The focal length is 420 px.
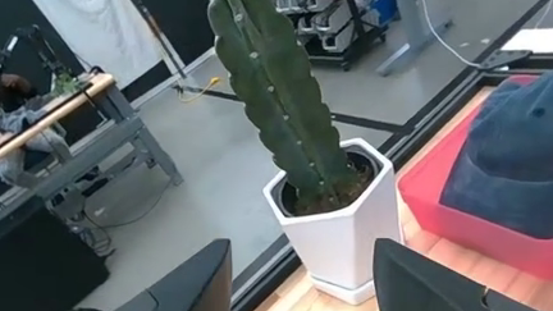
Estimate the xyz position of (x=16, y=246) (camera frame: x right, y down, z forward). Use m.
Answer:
(-1.365, 0.474, 2.092)

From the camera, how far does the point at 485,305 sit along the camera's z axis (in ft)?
0.222

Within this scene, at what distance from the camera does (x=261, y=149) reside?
9.279ft

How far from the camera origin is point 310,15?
3340 millimetres

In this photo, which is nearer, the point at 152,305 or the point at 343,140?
the point at 152,305

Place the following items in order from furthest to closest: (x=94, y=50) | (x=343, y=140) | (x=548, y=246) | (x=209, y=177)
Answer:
(x=94, y=50) > (x=209, y=177) > (x=343, y=140) > (x=548, y=246)

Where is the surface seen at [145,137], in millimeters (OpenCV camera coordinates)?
(-911, -122, 2869)

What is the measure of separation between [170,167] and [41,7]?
257.5 cm

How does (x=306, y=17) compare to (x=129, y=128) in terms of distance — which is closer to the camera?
(x=129, y=128)

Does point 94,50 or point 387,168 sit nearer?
point 387,168

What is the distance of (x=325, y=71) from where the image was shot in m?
3.489

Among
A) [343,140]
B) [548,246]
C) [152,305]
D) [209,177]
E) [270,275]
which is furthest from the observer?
[209,177]

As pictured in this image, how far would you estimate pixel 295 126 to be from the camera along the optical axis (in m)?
0.376

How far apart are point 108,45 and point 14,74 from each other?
174.9cm

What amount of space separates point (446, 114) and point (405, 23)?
259.3 centimetres

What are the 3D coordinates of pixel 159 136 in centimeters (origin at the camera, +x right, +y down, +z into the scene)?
(-110.5, -17.7, 390.2)

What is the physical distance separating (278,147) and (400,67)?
2.781 meters

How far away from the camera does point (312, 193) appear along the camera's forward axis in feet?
1.428

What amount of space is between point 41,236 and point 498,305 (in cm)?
250.3

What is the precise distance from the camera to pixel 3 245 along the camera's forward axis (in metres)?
2.060

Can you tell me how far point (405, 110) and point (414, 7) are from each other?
2.915ft

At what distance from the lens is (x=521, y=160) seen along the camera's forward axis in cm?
42.6

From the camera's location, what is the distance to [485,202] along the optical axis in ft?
1.485
